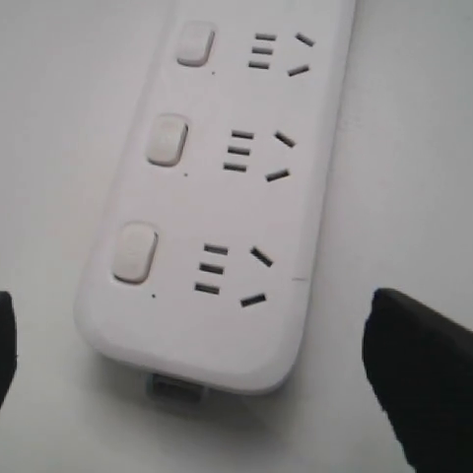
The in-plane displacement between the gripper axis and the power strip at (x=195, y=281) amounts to 0.001 meters right and 0.000 meters up.
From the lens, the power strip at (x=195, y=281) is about 0.150 meters away.
